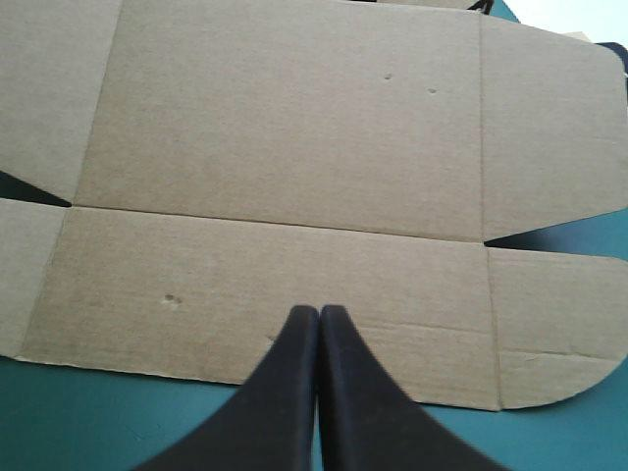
What's the straight distance from the spot at (419, 340) over to the spot at (607, 137)? (in inches) Roughly is fine. Leave out the unit. 8
Estimate the distance between the camera and the spot at (234, 403). (in inches) Roughly is fine. Leave out the unit. 3
What's the distance to the spot at (287, 147) from the camera position? (in inches) Roughly is fine. Leave out the unit. 14
